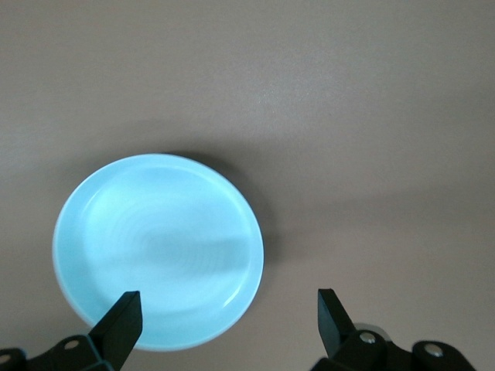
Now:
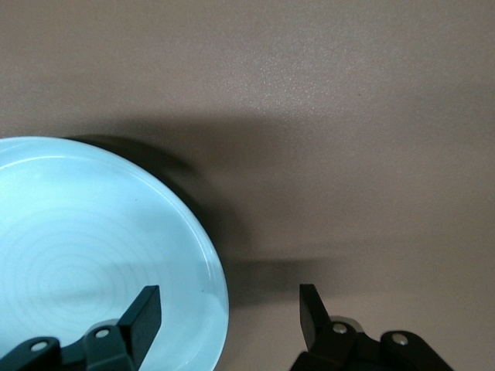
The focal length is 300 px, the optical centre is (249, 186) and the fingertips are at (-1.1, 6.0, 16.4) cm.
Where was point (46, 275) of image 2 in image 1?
[145, 242]
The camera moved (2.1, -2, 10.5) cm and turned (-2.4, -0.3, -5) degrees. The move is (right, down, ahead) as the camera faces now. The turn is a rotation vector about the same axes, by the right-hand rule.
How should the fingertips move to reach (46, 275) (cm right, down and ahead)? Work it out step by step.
Same point in image 1: (145, 242)
Lens distortion: small
Corrected for the turn = (145, 242) rotated by (2.4, 0.3, 5) degrees = (143, 220)
Shift in x = 143 - 46 = 97 px
Pixels from centre = 143 - 249 = -106 px
Depth = (focal length × move right - pixels from centre × move ahead) / shift = (300 × 2.1 - (-106) × 10.5) / 97 = (630 - (-1113)) / 97 = 1743 / 97 = 18.0 cm
Right of the camera = (x - centre x) × depth / focal length = (46 - 249) × 18.0 / 300 = -12.2 cm
Down from the camera = (y - centre y) × depth / focal length = (275 - 186) × 18.0 / 300 = 5.3 cm
Offset = (right, down, depth) - fingertips = (-12.2, 5.3, 18.0) - (-1.1, 6.0, 16.4) = (-11.1, -0.7, 1.6) cm
Would the fingertips close on that exact spot? no
